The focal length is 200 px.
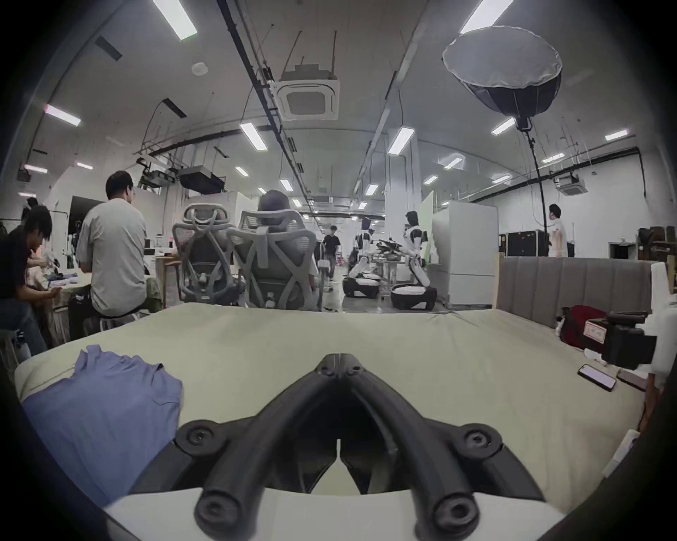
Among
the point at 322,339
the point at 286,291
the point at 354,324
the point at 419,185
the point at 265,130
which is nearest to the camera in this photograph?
the point at 322,339

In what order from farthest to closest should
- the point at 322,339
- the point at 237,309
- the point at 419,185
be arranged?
the point at 419,185 > the point at 237,309 > the point at 322,339

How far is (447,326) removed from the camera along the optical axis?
2.647 ft

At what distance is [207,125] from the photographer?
3500mm

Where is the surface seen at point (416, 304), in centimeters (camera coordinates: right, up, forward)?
(114.5, -49.3, 280.4)

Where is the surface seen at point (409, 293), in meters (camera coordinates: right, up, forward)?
(1.028, -0.332, 2.808)

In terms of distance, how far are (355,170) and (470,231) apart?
17.782ft

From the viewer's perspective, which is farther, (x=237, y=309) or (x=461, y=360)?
(x=237, y=309)

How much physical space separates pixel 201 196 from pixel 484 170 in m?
10.362

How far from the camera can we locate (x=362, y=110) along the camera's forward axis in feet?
13.762

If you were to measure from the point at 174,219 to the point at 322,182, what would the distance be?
18.957 feet

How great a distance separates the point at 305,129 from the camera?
515.2 cm

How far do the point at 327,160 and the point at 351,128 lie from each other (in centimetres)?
167.0

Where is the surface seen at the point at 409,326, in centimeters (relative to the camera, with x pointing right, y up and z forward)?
(31.2, -24.5, 83.0)

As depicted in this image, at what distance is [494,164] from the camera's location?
5440 millimetres

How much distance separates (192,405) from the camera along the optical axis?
0.266 metres

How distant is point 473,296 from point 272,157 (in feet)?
22.445

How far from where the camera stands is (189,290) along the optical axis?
4.137 feet

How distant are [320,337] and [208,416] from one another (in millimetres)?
487

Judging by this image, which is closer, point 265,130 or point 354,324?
point 354,324

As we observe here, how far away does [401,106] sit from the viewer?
3844 mm

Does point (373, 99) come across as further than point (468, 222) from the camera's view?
Yes

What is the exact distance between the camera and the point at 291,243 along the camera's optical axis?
0.995 meters
